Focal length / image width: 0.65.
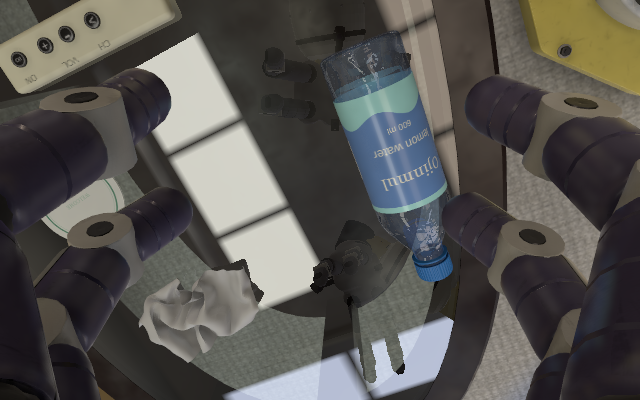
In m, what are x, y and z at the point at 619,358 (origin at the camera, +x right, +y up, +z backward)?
(0.044, -0.024, -0.063)

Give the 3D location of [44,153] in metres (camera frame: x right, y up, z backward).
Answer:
(-0.079, 0.013, -0.121)

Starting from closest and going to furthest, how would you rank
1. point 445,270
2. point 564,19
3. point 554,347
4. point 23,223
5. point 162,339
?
point 23,223, point 554,347, point 445,270, point 162,339, point 564,19

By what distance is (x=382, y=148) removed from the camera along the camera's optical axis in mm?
326

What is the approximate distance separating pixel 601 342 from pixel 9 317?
0.097 m

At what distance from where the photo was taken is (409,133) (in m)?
0.323

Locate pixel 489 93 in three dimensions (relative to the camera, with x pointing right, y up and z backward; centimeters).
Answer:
(6.8, 4.3, -17.1)

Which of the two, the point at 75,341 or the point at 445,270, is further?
the point at 445,270

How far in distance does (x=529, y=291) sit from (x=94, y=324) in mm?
161

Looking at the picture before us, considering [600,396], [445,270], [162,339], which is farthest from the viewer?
[162,339]

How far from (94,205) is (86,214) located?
0.014 metres

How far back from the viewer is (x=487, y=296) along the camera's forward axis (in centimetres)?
44.3

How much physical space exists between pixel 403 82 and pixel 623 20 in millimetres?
690

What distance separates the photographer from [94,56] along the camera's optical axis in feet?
1.181

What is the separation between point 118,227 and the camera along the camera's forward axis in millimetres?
182

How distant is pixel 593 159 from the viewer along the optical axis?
12.4cm

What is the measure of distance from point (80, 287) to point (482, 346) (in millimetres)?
430

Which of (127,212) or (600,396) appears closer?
(600,396)

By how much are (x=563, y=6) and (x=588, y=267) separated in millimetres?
594

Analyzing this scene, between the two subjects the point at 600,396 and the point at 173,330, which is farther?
the point at 173,330

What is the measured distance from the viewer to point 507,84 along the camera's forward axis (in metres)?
0.169

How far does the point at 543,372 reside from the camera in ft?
0.433

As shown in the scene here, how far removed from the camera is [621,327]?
69 millimetres
